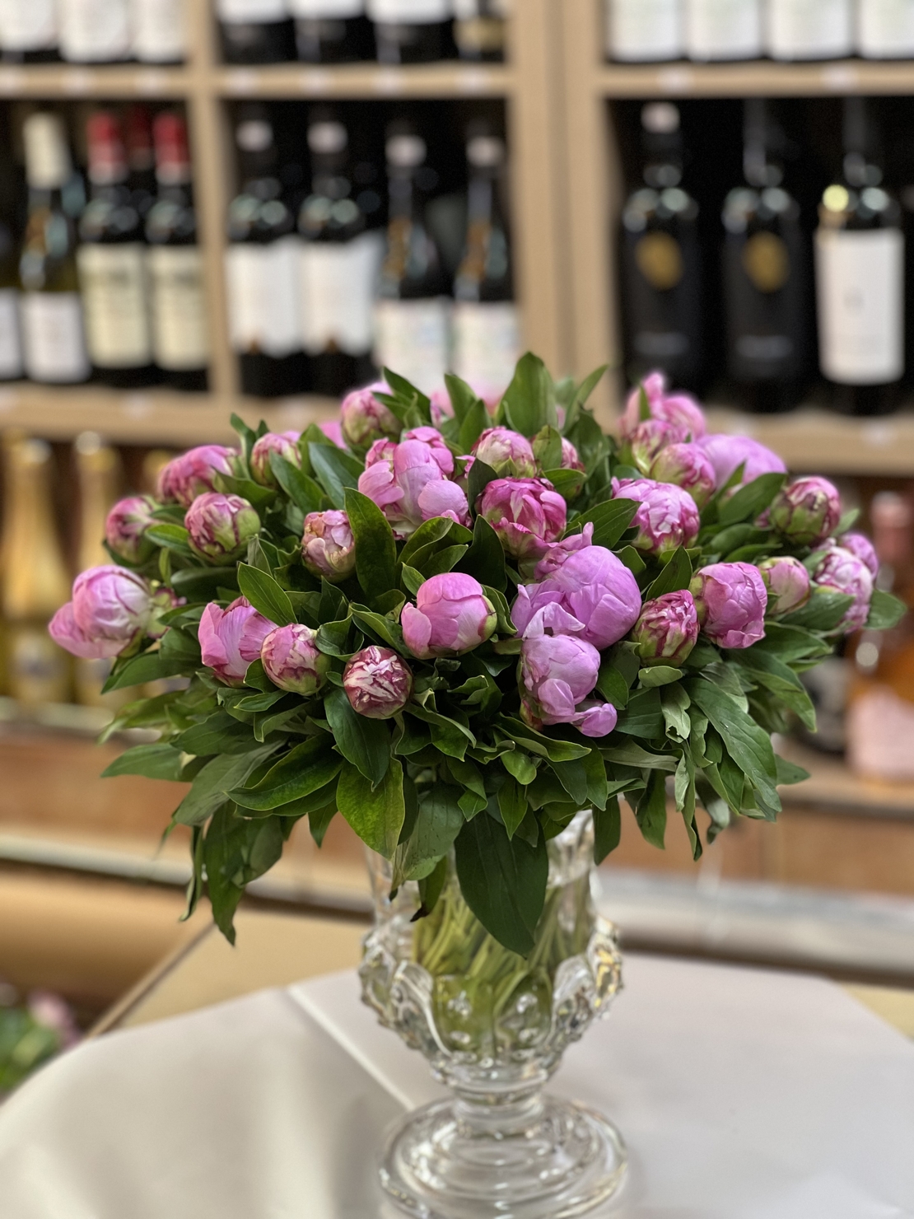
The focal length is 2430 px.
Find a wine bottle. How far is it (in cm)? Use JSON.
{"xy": [862, 276], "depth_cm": 235.3}
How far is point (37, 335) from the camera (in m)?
2.77
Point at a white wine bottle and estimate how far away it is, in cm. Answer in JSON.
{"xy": [48, 259], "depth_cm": 281.6}
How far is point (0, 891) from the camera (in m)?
2.83
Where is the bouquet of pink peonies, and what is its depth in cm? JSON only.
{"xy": [472, 629], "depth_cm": 123.1}
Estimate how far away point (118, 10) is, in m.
2.61
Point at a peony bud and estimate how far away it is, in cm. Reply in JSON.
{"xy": [581, 600], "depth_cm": 124.9}
